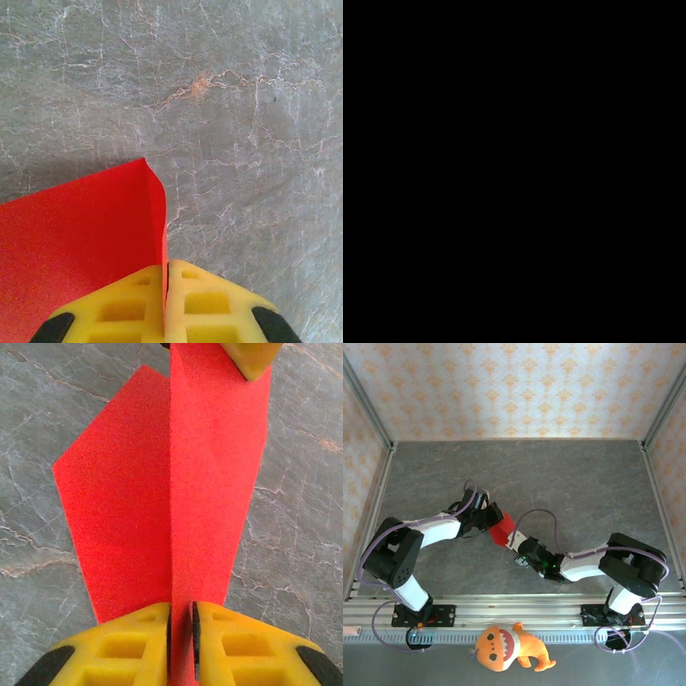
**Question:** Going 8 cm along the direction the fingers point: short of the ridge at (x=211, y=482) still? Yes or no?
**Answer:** No

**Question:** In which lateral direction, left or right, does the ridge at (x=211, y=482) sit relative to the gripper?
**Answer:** right

